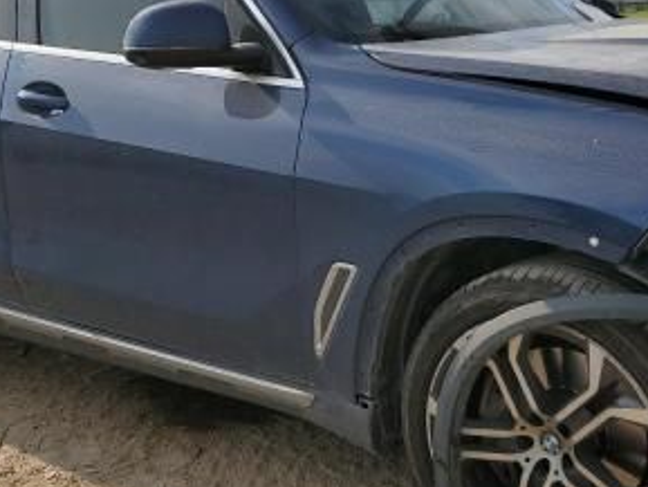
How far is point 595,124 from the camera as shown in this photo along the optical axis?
2576 millimetres

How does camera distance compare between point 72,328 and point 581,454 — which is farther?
point 72,328

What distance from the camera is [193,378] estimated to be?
136 inches

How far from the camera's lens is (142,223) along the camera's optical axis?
3378 millimetres

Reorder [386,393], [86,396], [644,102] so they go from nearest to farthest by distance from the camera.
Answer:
[644,102] → [386,393] → [86,396]

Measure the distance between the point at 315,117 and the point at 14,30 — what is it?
1308 mm

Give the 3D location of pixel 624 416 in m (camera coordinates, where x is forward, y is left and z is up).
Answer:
(2.59, -0.66, -0.38)

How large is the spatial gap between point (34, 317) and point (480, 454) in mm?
1658

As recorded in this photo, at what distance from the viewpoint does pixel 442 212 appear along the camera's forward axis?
108 inches

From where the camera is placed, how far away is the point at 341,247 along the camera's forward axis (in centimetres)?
296

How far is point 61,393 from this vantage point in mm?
4444

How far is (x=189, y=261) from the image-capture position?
130 inches

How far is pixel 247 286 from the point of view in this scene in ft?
10.4

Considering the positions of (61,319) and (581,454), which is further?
(61,319)

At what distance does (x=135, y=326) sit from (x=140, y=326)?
2 centimetres

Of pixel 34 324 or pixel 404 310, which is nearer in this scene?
pixel 404 310

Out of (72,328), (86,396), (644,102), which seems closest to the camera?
(644,102)

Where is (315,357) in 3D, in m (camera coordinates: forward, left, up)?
(3.11, 0.02, -0.29)

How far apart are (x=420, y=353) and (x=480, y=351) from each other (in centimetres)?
21

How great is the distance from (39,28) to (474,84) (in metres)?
1.59

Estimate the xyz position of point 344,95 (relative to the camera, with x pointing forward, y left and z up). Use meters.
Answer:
(2.96, -0.05, 0.37)

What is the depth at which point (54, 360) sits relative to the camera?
4816mm

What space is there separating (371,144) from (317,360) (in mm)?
598
